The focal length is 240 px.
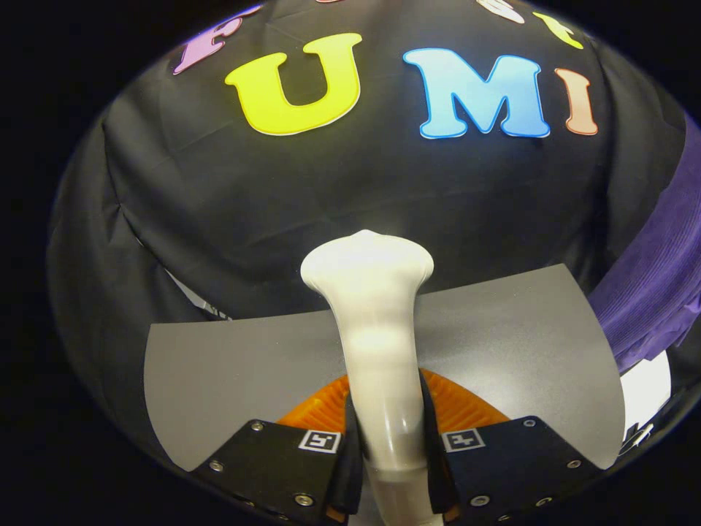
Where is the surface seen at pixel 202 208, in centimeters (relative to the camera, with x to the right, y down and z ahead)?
(-41.1, -17.0, 55.0)

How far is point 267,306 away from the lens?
821 millimetres

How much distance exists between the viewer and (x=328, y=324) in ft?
0.720

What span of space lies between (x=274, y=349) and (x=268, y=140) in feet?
1.627

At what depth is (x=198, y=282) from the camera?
70.9 centimetres

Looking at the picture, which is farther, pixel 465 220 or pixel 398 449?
pixel 465 220

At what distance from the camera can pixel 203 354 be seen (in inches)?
8.79

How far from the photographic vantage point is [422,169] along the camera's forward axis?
0.520 metres

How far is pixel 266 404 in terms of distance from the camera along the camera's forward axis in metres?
0.171

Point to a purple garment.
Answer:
(677,256)

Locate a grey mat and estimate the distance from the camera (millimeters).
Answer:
(523, 344), 156 millimeters

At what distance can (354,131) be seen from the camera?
0.459 metres

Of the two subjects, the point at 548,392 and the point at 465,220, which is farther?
the point at 465,220

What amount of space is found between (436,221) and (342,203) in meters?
0.259

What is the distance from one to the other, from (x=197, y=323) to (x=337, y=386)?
0.238 metres

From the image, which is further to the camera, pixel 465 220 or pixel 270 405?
pixel 465 220

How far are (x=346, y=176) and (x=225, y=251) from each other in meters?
0.427

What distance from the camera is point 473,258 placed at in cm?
70.3

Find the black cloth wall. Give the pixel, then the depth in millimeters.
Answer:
(247,205), 565 millimeters

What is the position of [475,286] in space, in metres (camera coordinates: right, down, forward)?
(0.123, 0.026, 0.212)
